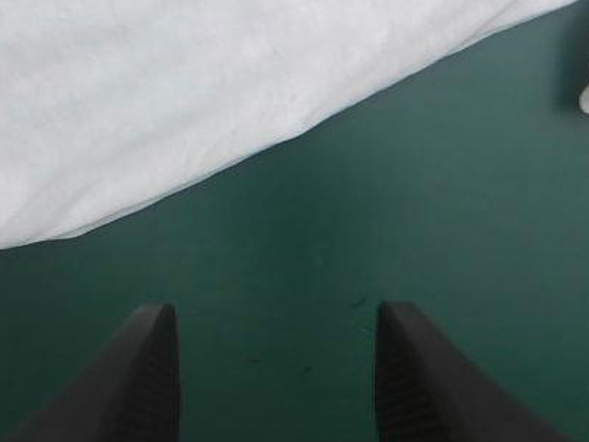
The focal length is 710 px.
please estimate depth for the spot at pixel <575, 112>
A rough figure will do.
About 26 centimetres from the camera.
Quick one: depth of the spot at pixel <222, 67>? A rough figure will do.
25 centimetres.
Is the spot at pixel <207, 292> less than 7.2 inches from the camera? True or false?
false
